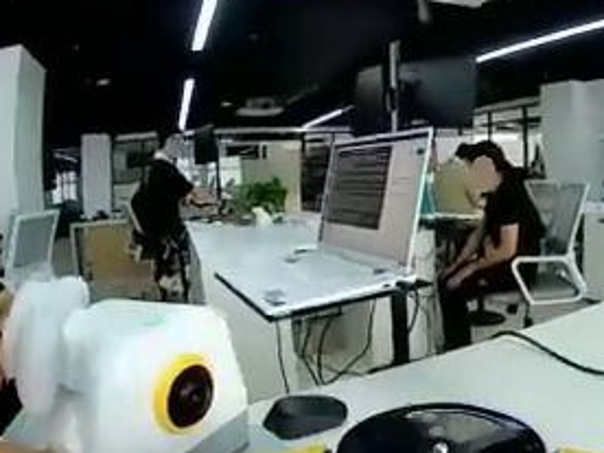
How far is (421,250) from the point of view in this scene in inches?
82.43

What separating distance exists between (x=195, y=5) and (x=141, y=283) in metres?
2.93

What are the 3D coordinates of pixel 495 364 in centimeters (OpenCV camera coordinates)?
(27.9, 20.7, 61.7)

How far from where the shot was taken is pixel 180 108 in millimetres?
6512

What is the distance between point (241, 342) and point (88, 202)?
198.73 inches

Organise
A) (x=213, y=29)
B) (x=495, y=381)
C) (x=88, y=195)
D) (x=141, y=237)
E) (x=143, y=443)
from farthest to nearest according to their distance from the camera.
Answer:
(x=88, y=195)
(x=213, y=29)
(x=141, y=237)
(x=495, y=381)
(x=143, y=443)

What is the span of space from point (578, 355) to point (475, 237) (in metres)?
1.69

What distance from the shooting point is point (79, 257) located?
5.47 meters

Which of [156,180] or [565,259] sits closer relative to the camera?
[565,259]

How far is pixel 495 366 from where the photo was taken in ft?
2.00

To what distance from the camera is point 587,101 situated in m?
4.80

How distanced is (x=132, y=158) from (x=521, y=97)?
5.39 metres

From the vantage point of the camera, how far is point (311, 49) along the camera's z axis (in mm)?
897

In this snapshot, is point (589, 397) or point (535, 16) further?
point (535, 16)

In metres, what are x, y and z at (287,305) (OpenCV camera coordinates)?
(-0.022, 0.109, 0.646)

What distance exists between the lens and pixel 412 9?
0.55 metres

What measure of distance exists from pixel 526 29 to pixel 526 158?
5.988ft

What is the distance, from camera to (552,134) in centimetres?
498.5

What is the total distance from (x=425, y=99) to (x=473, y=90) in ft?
0.73

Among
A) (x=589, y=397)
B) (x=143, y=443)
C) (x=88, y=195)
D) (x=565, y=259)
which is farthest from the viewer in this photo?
(x=88, y=195)

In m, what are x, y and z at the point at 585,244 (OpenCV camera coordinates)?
(2.116, 0.123, 3.006)

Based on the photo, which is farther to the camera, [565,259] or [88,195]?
[88,195]

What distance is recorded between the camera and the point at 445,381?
23.10 inches
